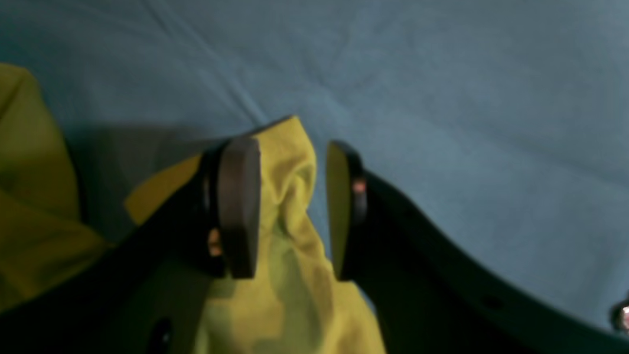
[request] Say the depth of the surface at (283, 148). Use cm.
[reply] 17.2 centimeters
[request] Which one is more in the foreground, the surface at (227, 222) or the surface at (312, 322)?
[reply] the surface at (227, 222)
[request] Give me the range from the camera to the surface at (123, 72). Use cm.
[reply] 18.9 centimeters
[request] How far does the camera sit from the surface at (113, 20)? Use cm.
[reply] 18.7 centimeters
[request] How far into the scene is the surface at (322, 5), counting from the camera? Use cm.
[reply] 18.4 centimeters
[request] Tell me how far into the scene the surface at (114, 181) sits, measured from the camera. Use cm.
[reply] 19.3 centimeters
